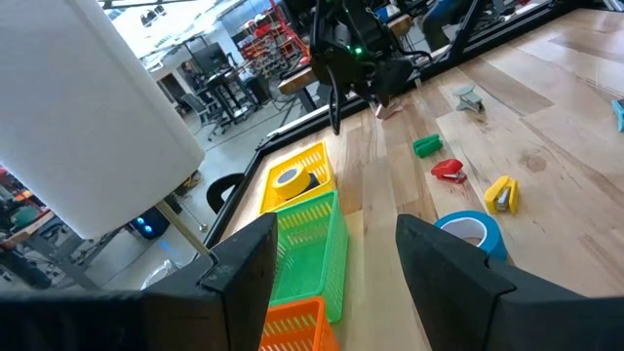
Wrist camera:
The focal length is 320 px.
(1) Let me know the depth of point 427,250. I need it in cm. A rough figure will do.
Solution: approximately 8 centimeters
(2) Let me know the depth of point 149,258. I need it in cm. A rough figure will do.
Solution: approximately 297 centimeters
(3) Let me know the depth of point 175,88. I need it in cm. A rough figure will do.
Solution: approximately 440 centimeters
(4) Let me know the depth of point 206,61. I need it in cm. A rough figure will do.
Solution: approximately 429 centimeters
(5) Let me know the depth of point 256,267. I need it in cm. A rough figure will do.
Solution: approximately 8 centimeters
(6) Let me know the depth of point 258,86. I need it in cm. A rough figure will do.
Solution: approximately 426 centimeters
